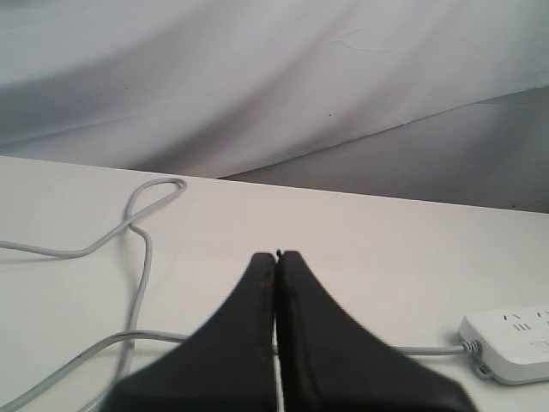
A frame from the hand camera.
How much space is there between your fingertips and the strip, in inches?
14.4 in from the fingertips.
